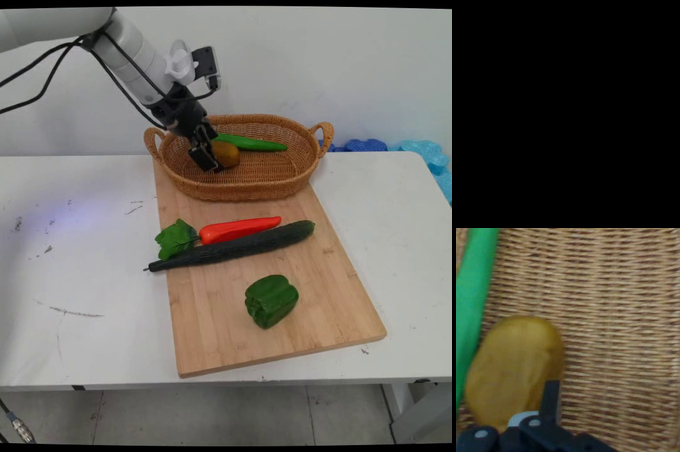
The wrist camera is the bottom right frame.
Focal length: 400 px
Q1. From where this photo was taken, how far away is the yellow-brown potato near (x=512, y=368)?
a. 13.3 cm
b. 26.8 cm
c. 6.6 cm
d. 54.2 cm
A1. b

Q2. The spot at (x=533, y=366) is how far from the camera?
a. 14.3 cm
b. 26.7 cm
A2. b

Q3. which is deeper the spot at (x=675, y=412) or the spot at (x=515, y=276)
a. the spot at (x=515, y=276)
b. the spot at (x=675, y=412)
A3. a

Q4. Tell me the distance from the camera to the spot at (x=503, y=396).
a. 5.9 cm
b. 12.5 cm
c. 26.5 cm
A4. c

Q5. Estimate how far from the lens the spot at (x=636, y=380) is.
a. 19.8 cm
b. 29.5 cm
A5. b

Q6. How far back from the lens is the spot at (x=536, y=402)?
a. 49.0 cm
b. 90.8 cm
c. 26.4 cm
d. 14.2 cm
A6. c

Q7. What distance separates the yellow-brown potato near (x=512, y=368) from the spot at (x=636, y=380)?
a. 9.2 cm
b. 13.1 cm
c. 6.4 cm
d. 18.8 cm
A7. a

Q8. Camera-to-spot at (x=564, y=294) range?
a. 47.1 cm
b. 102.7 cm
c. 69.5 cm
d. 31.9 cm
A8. d

